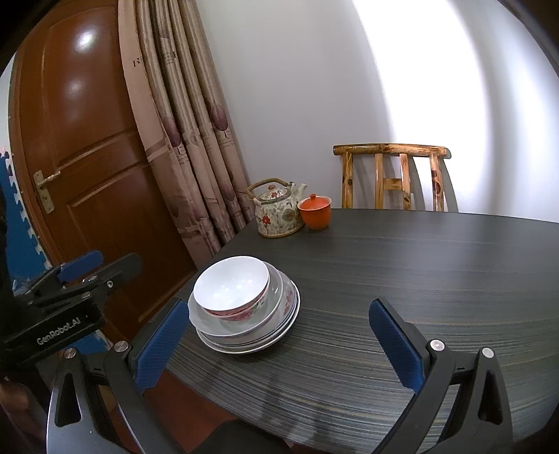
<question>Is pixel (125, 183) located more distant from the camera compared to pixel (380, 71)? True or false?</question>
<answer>true</answer>
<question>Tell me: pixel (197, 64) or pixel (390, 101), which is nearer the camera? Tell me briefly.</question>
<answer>Pixel (390, 101) sits closer.</answer>
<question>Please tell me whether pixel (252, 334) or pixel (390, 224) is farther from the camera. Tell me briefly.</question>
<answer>Pixel (390, 224) lies farther out.</answer>
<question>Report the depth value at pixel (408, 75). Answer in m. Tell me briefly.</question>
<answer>Looks like 0.439 meters.</answer>
